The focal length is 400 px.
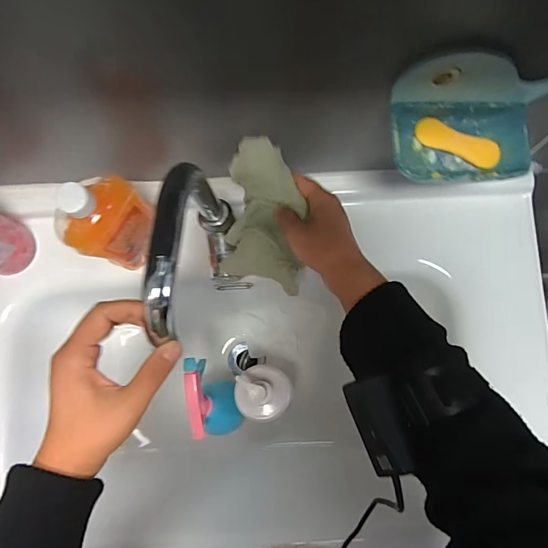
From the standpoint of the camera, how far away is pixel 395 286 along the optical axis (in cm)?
33.4

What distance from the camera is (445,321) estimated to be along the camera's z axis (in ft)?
1.725

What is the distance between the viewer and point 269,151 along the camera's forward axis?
16.37 inches

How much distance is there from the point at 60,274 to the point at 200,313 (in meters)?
0.206

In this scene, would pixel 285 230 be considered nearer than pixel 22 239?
Yes

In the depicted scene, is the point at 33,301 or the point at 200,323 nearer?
the point at 33,301

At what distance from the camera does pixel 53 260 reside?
0.557 meters

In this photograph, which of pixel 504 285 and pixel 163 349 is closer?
pixel 163 349

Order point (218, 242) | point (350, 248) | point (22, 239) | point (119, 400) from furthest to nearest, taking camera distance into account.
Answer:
1. point (22, 239)
2. point (218, 242)
3. point (350, 248)
4. point (119, 400)

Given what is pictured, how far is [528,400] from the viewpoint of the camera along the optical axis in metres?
0.483

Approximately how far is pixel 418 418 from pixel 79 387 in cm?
23.7

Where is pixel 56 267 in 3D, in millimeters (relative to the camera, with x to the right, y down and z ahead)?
(-289, -7, 559)

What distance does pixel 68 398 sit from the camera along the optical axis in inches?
10.98

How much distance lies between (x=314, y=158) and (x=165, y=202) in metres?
0.291

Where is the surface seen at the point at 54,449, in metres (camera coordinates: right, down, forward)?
(-0.150, 0.121, 0.280)

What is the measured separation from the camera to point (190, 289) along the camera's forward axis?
2.164 feet

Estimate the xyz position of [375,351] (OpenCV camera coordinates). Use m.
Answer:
(0.087, 0.066, 0.334)

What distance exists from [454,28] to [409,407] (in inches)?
14.77

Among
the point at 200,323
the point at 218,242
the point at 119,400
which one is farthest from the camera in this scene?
the point at 200,323

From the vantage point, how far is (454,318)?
1.715ft

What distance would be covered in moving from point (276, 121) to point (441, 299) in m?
0.318

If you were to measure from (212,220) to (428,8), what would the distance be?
0.311 m

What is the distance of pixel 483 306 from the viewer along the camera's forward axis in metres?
0.549
